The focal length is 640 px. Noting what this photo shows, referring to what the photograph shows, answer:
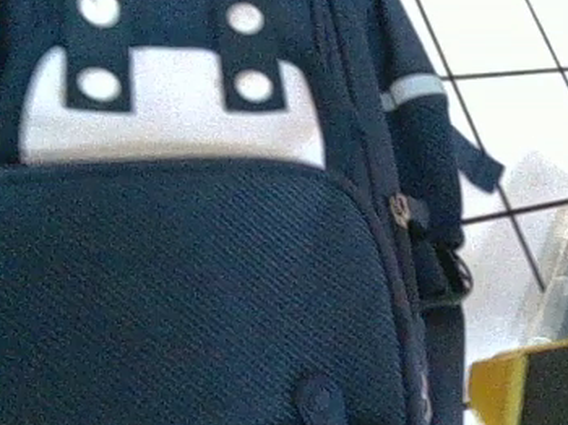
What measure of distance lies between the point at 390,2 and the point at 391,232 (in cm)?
14.2

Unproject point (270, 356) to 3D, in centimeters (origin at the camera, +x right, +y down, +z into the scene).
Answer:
(-0.4, 4.7, 20.9)

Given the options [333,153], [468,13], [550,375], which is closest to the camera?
[550,375]

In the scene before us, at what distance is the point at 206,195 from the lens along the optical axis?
0.739ft

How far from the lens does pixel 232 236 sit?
22.1cm

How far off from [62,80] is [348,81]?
11.9 centimetres

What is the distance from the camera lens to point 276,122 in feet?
0.863

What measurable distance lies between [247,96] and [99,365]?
0.124 m

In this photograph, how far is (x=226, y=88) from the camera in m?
0.268

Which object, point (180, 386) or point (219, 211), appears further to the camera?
point (219, 211)

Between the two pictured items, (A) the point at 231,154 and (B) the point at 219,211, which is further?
(A) the point at 231,154

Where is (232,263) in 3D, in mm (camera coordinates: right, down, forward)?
(-17, 17, 218)

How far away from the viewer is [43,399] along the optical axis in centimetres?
19.2

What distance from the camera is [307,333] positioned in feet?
0.703

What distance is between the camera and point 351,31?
313mm

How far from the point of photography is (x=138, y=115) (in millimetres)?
258

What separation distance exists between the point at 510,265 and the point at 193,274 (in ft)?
0.758

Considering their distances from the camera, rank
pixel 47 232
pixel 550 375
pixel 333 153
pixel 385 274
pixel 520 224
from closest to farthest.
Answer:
pixel 550 375
pixel 47 232
pixel 385 274
pixel 333 153
pixel 520 224

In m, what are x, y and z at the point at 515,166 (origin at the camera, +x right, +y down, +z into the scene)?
(0.150, -0.030, 0.411)

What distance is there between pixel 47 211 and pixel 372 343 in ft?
0.380

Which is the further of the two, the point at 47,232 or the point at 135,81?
the point at 135,81

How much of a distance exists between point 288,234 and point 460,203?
0.114 m

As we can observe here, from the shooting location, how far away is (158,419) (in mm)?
194
